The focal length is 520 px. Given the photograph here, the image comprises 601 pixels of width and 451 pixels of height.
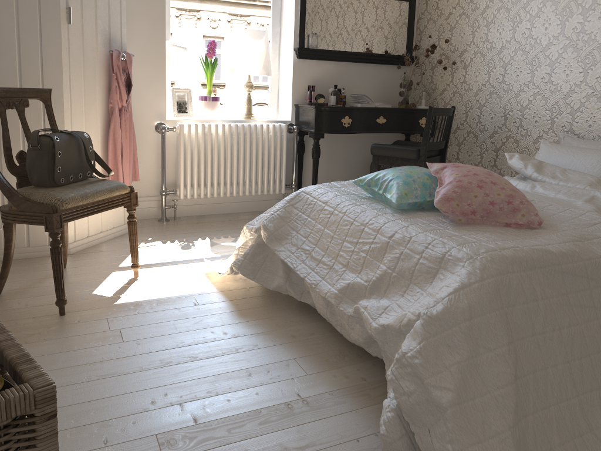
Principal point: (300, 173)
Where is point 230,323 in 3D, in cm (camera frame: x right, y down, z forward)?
(-28, 60, 206)

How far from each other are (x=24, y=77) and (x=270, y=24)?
1.97 m

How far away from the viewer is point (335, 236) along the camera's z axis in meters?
1.95

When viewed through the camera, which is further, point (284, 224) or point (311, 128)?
point (311, 128)

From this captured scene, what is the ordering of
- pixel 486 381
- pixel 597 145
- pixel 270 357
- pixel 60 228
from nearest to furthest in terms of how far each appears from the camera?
1. pixel 486 381
2. pixel 270 357
3. pixel 60 228
4. pixel 597 145

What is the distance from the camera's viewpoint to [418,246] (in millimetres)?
1560

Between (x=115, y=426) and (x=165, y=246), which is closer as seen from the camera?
(x=115, y=426)

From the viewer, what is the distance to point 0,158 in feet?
8.61

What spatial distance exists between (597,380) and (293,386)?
857 mm

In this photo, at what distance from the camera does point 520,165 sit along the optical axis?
2.74m

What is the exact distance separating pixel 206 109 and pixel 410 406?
2.90 metres

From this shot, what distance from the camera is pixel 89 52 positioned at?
2.85 metres

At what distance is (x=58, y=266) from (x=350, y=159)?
8.75 ft

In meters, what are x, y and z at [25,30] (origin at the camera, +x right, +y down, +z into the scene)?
(-1.37, -0.71, 2.58)

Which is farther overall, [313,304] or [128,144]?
[128,144]

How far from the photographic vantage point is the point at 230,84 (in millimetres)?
3999

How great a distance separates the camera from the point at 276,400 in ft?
5.12

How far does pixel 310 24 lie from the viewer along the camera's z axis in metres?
3.93

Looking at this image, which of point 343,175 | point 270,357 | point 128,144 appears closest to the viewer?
point 270,357

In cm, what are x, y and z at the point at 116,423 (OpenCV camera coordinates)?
(-51, 69, 143)

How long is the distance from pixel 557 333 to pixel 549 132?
2179 mm

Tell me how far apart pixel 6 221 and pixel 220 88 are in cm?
212

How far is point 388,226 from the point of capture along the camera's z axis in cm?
173
